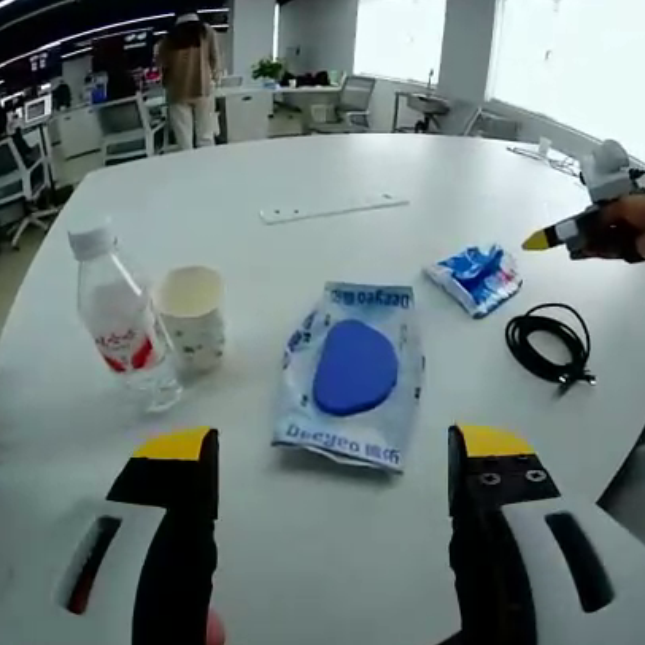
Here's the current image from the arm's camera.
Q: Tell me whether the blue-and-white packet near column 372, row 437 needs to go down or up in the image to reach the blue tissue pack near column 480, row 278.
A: Up
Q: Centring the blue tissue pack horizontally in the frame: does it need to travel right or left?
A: Left
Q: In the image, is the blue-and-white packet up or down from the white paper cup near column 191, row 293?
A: Down
